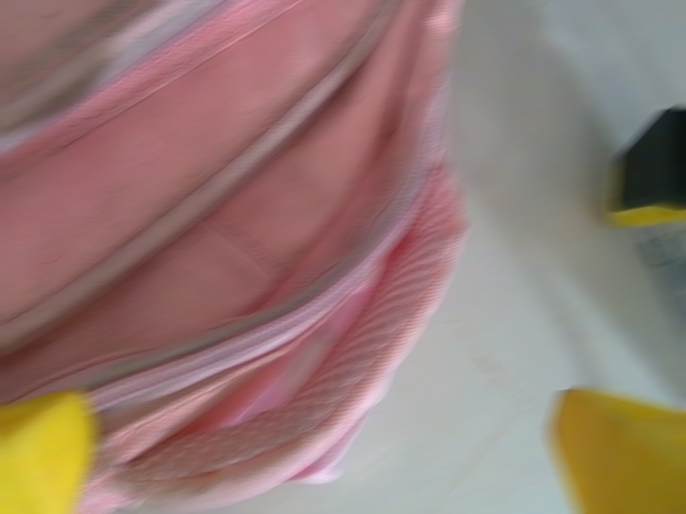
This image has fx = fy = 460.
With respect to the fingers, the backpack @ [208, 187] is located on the left.
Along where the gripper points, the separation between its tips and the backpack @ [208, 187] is 4 centimeters.
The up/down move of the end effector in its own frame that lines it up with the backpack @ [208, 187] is 3 centimeters up.
